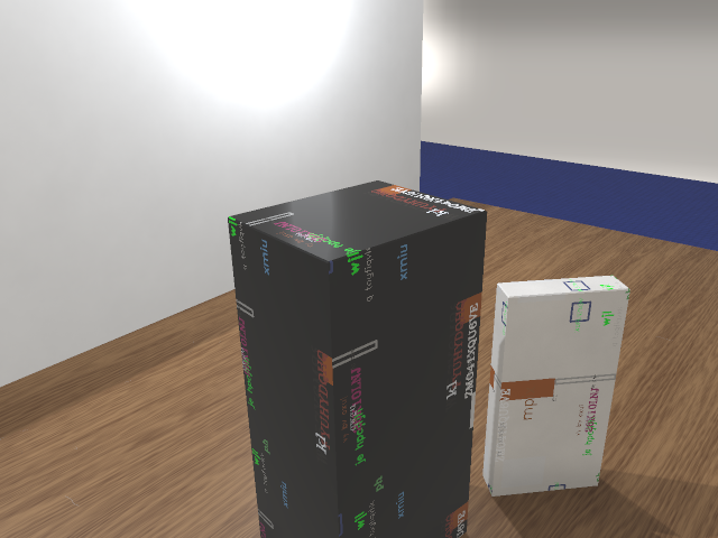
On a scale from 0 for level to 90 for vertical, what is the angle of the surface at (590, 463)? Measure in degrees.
90
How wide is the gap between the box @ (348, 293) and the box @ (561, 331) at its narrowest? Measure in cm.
4.3
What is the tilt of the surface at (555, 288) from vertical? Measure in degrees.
88
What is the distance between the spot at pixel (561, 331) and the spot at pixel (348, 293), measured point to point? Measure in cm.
20.1
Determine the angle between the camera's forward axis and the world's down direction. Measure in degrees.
67
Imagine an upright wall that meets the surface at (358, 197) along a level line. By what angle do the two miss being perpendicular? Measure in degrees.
0
